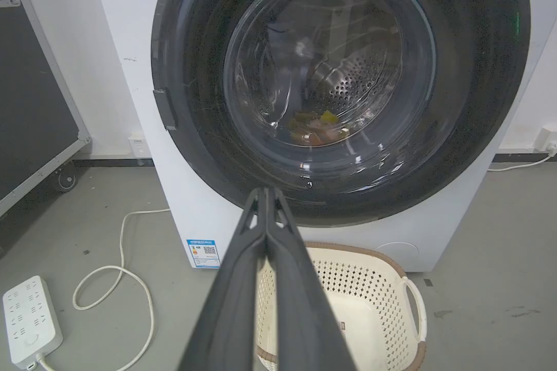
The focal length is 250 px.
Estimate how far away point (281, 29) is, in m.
0.356
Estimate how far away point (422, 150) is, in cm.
38.0
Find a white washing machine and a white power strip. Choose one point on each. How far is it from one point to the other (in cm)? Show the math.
White washing machine: at (339, 101), depth ≈ 41.9 cm
White power strip: at (31, 321), depth ≈ 56.6 cm
Offset across the image ≈ 83.0 cm
Depth offset = 56.6 − 41.9 = 14.7 cm
Distance = √(offset across the image² + depth offset²) = √(83.0² + 14.7²) = 84.3 cm
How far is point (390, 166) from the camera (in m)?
0.407
